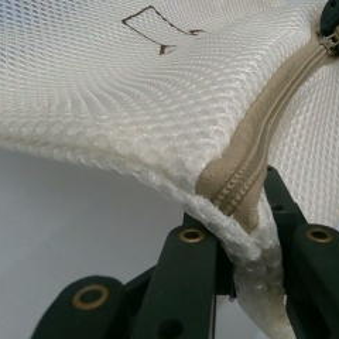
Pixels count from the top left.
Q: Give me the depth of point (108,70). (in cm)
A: 17.8 cm.
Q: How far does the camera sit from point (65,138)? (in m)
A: 0.089 m.
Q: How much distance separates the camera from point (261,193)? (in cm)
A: 8.1 cm.
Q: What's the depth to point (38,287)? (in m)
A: 0.122 m.
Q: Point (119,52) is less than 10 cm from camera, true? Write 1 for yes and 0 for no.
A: 0
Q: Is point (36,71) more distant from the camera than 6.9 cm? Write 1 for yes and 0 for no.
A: 1
